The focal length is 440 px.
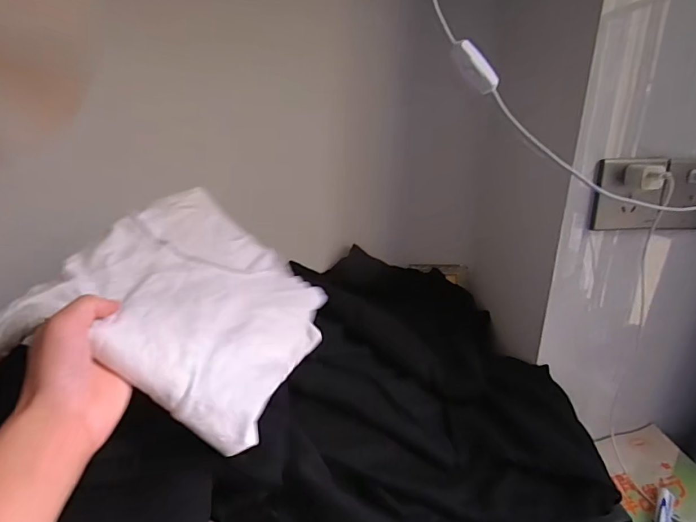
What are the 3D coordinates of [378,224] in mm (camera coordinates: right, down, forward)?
(56, -67, 806)

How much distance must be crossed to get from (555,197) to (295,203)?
40.7cm

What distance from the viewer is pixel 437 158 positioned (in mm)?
748

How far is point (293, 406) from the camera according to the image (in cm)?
47.8

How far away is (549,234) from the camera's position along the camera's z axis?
0.581 meters

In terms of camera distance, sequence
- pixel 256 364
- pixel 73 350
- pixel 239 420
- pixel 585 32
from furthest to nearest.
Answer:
pixel 585 32, pixel 256 364, pixel 239 420, pixel 73 350

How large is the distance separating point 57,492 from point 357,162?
24.00 inches

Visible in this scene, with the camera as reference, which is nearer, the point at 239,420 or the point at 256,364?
the point at 239,420

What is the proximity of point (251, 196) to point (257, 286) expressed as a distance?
0.291 metres

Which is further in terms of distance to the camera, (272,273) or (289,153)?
(289,153)

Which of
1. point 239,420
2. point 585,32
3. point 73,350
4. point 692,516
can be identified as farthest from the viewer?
point 692,516

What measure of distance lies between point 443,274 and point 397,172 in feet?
0.645

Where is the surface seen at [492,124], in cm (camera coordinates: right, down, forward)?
(22.3, -21.1, 68.1)

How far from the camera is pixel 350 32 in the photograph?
680 millimetres

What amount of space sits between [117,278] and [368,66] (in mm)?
501

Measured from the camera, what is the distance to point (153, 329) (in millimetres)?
373

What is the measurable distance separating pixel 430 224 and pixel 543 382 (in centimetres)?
31.9

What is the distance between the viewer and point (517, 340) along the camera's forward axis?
0.644 meters

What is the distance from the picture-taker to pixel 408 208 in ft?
2.593

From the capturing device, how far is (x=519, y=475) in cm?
47.4

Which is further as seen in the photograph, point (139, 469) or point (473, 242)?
point (473, 242)

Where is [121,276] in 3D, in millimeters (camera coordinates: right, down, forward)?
(-223, 15, 435)

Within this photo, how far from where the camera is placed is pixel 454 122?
0.718m
